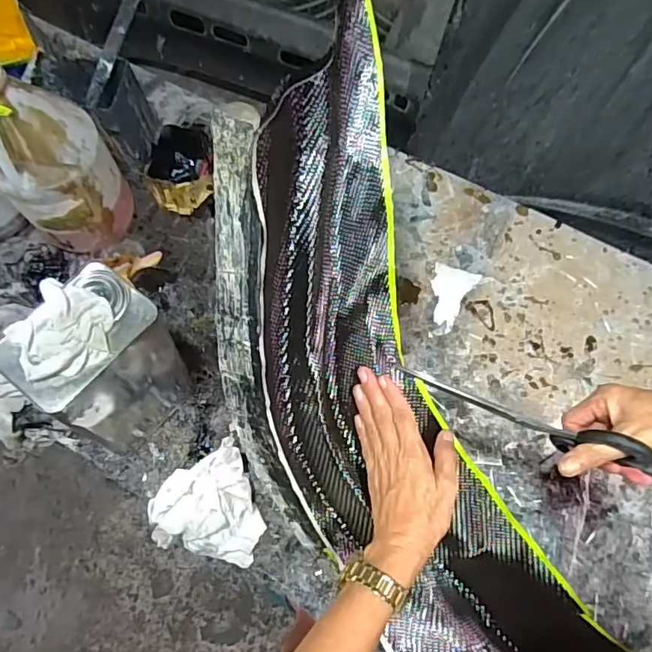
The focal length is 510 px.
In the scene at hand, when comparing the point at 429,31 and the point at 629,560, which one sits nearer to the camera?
the point at 629,560

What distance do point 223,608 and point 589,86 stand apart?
1573mm

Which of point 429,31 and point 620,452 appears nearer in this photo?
point 620,452

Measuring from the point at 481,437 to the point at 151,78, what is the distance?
85.1 cm

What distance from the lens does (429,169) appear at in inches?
34.61

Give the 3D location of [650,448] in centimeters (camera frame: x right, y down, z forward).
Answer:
(25.7, 9.9, 40.6)

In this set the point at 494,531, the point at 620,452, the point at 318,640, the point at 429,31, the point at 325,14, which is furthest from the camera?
the point at 325,14

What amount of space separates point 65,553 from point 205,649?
48.4 cm

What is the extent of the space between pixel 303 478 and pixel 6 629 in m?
1.38

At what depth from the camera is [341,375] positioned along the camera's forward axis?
1.675ft

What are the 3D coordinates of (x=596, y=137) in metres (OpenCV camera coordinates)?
(0.652, -0.446, 1.324)

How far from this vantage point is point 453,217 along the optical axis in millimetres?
843

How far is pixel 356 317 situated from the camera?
0.50 meters

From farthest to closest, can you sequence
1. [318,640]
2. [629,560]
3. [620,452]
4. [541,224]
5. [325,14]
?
[325,14] → [541,224] → [629,560] → [620,452] → [318,640]

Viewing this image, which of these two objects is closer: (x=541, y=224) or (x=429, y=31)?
(x=541, y=224)

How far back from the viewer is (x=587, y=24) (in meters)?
1.20

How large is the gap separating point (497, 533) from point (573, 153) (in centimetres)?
117.1

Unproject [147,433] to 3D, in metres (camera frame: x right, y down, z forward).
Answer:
(-0.260, 0.159, 0.722)

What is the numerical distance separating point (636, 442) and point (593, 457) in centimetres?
3.3

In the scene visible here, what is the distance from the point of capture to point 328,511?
49.4cm

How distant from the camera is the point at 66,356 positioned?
0.51 meters

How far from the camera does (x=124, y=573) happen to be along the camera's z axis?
1345 millimetres

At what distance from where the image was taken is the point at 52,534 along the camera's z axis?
4.598ft
